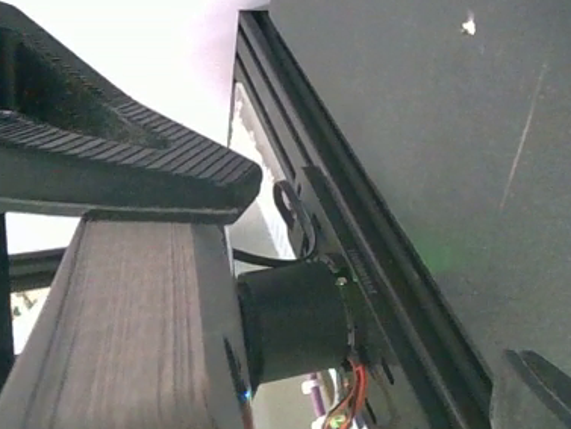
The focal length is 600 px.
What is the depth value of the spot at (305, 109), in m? Roughly 0.413 m from the viewpoint.
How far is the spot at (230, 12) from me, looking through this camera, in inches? About 21.4 in.
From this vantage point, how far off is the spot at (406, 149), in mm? Roughly 285 mm.
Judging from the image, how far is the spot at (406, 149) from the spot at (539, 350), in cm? About 11.4 cm.
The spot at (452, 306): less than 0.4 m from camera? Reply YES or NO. YES
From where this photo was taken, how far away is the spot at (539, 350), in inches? 8.3 in from the camera.
